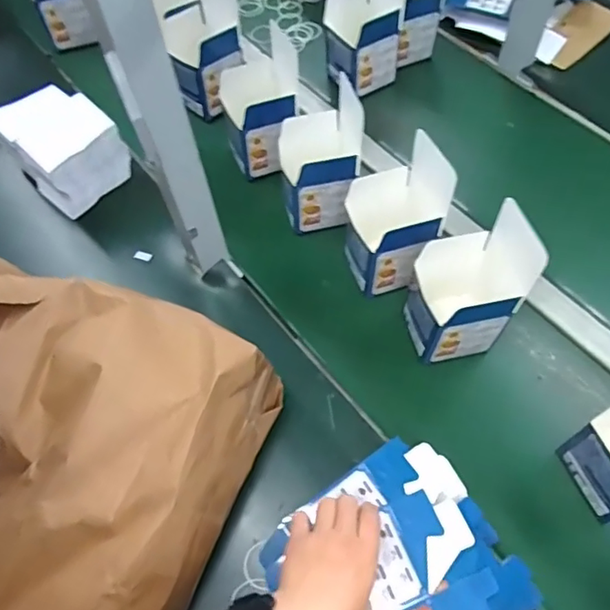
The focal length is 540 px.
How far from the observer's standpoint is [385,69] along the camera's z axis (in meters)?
0.809

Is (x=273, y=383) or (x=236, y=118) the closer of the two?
(x=273, y=383)

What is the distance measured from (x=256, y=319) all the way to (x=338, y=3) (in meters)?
0.484

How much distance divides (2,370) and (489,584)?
466 millimetres

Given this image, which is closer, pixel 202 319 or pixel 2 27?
pixel 202 319

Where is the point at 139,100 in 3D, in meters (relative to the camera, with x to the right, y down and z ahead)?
(-0.142, -0.176, 0.463)

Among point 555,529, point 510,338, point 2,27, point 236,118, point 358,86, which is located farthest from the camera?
point 2,27

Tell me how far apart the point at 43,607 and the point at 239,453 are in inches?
7.66

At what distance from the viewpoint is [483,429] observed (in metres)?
0.580

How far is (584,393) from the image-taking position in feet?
1.908

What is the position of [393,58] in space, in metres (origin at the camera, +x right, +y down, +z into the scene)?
(0.131, -0.367, 0.801)

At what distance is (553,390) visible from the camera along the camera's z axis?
58.7 centimetres

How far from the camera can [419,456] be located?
1.684 ft

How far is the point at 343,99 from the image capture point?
2.185ft

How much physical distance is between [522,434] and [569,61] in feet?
1.948

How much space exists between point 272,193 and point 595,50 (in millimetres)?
550

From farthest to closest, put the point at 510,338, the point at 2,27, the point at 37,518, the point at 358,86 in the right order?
the point at 2,27 > the point at 358,86 > the point at 510,338 > the point at 37,518

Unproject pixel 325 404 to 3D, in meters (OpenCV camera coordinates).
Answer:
(0.023, 0.110, 0.596)

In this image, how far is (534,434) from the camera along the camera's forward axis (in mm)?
570

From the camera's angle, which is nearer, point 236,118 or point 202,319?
point 202,319

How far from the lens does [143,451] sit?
1.509 ft

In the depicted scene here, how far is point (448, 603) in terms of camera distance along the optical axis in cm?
45.3

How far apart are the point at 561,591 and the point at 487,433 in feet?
0.529
